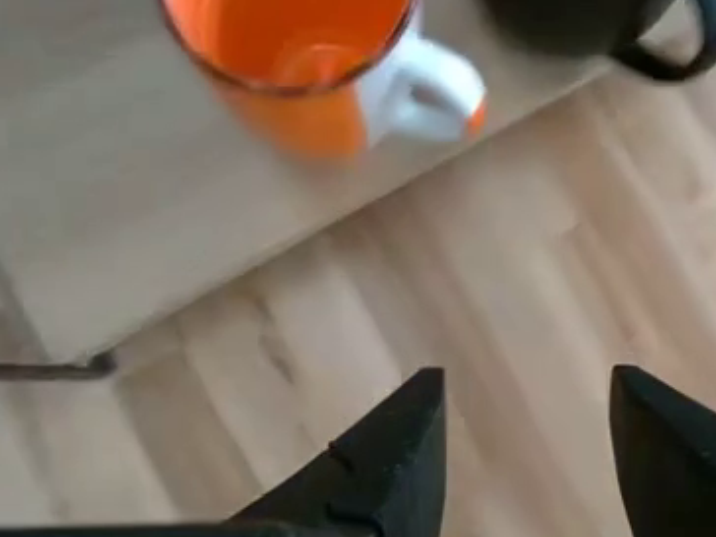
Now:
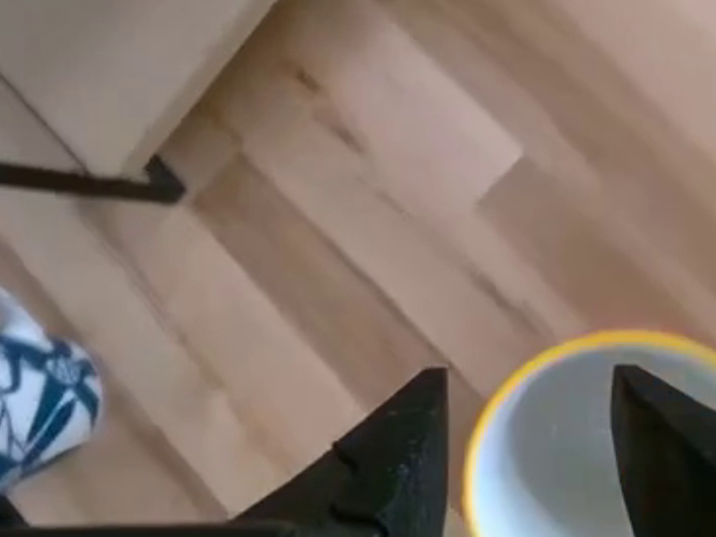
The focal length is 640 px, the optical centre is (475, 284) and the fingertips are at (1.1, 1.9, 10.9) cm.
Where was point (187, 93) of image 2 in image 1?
[167, 307]
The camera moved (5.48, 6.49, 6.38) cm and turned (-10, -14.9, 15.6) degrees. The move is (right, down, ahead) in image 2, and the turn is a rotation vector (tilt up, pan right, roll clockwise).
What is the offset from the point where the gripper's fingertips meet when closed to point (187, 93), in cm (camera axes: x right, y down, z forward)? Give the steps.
In image 1: (167, 307)
Lens distortion: small
With the camera's turn undone = (167, 307) rotated by (10, 14.9, -15.6) degrees = (353, 252)
Disparity in x = 353 - 187 = 166 px
Pixels from centre = 353 - 475 = -122 px
Depth = (focal length × move right - pixels from centre × move ahead) / disparity = (640 × 5.48 - (-122) × 6.38) / 166 = (3507.2 - (-778.36)) / 166 = 4285.56 / 166 = 25.8 cm
Right of the camera = (x - centre x) × depth / focal length = (187 - 475) × 25.8 / 640 = -11.6 cm
Down from the camera = (y - centre y) × depth / focal length = (93 - 284) × 25.8 / 640 = -7.7 cm
From the fingertips = (right, down, depth) - fingertips = (-11.6, -7.7, 25.8) - (1.1, 1.9, 10.9) = (-12.7, -9.6, 14.9) cm
Between the fingers? no
